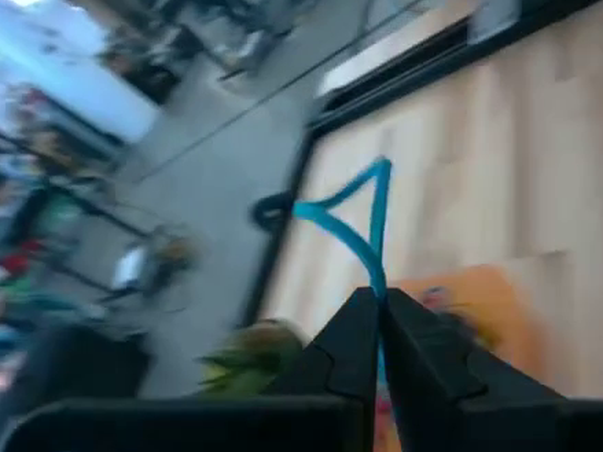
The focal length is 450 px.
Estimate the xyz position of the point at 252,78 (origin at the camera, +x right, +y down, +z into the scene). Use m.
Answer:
(-0.432, -1.314, 4.036)

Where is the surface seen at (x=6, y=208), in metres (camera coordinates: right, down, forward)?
(-1.822, -0.110, 2.903)

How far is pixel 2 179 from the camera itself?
2879 millimetres

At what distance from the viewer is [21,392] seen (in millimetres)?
2401

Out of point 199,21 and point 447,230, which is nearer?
point 447,230

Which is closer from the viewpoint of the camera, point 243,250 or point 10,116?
point 243,250

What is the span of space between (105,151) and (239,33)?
1958mm

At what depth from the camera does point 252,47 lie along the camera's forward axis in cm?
403.6

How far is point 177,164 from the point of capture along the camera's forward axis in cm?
422.7

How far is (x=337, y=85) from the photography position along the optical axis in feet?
2.374

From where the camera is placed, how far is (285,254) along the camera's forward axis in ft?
1.939

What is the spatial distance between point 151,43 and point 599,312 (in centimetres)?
514.3

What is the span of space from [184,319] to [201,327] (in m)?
0.215

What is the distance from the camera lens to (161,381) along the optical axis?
2.412m

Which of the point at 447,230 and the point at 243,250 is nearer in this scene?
the point at 447,230

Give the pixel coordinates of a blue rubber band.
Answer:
[356,217]

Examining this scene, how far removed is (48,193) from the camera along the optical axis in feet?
10.016

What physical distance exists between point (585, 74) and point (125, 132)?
506.2 centimetres
